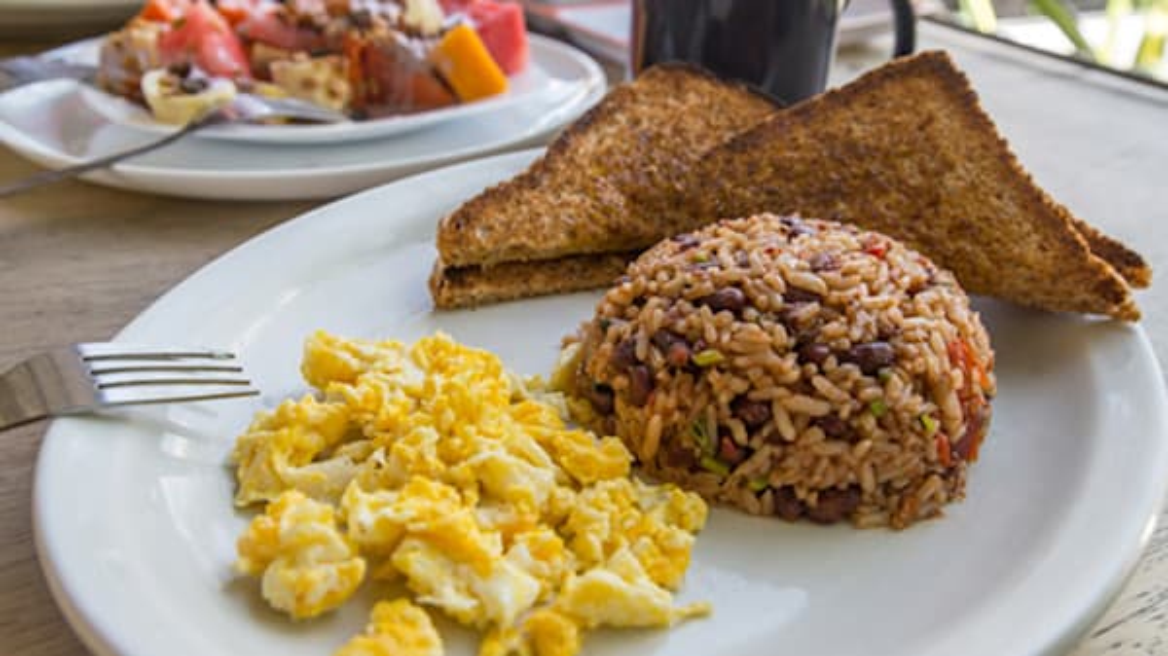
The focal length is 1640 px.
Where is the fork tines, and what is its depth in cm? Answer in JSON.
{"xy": [162, 374], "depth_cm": 40.0}
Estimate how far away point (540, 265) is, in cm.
48.0
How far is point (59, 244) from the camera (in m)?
0.51
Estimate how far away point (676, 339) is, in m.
0.41
